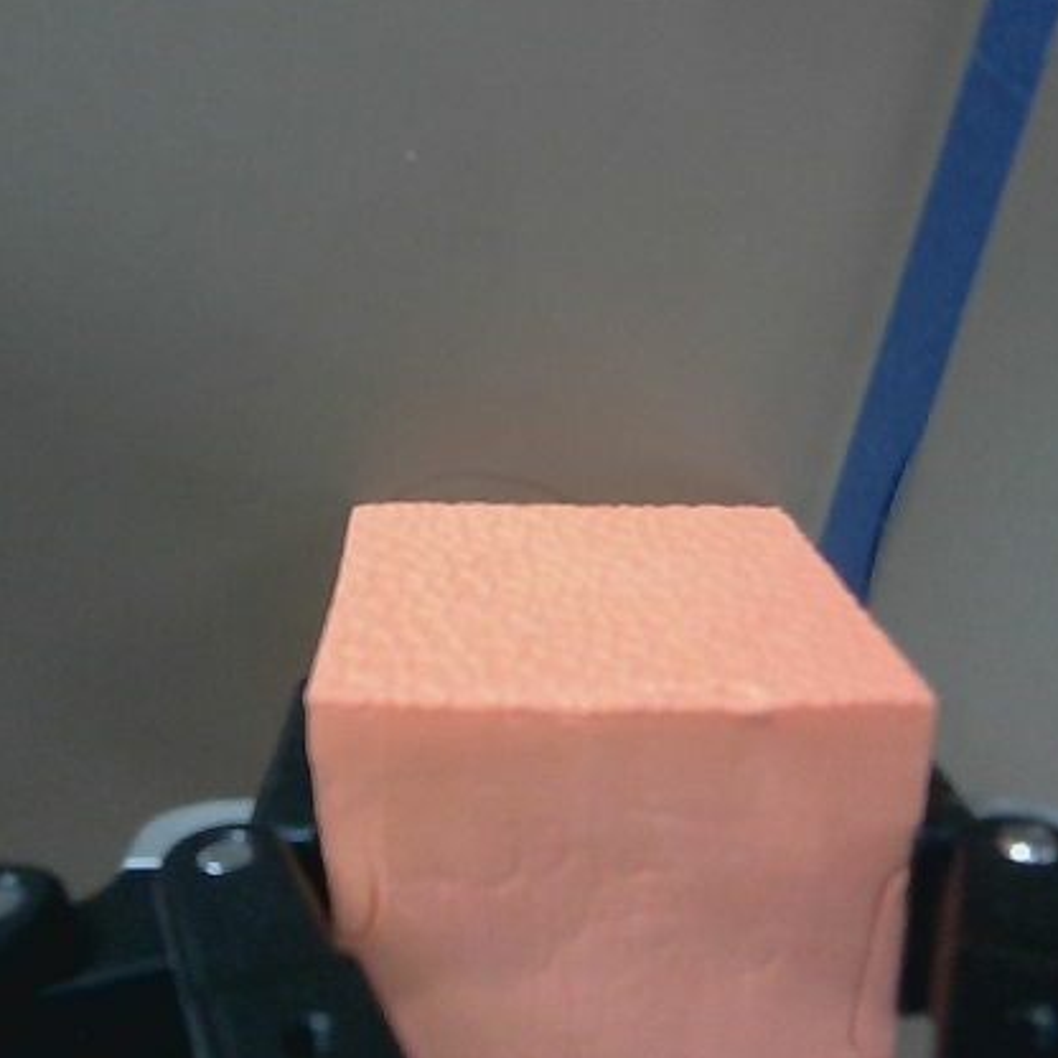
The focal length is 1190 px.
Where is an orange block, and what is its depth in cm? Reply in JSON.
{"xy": [624, 746], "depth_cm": 11.3}
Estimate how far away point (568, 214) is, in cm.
15.8
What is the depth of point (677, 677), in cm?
11.8
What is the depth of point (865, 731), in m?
0.114
